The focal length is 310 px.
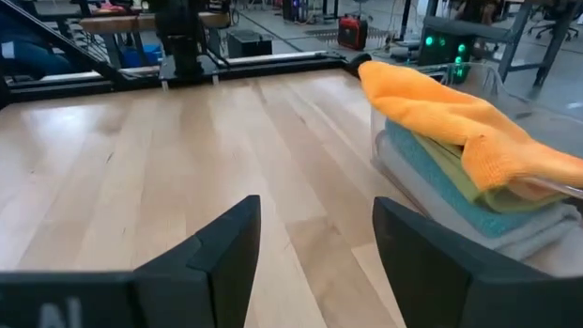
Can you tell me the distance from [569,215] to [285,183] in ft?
0.89

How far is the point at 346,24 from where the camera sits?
14.089 ft

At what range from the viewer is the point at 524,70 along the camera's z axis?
336.0 centimetres

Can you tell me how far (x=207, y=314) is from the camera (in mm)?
65

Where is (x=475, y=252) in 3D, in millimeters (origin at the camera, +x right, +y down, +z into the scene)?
(43, 20, 71)

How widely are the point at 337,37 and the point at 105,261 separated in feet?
15.53

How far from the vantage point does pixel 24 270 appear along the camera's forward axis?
0.843 feet

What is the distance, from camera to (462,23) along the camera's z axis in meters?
3.04

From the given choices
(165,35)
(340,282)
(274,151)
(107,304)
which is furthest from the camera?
(165,35)

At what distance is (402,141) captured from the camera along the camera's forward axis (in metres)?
0.32

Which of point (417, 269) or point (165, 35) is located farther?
point (165, 35)

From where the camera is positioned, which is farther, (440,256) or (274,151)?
(274,151)

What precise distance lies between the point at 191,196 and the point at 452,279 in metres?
0.31

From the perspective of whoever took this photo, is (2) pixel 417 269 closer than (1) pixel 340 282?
Yes

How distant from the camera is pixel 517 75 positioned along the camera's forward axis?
3285mm

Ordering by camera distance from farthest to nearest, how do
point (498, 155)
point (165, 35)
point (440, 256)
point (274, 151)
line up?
point (165, 35), point (274, 151), point (498, 155), point (440, 256)

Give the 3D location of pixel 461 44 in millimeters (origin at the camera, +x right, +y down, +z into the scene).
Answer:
(1783, -1250, 3192)

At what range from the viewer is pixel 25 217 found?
312 mm

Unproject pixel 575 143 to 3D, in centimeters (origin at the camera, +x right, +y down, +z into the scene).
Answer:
(206.1, -14.9, 219.8)

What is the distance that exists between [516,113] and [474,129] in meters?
3.08

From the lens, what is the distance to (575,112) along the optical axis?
254.0cm

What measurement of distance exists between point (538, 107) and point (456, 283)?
11.439ft

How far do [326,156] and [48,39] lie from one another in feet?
1.87
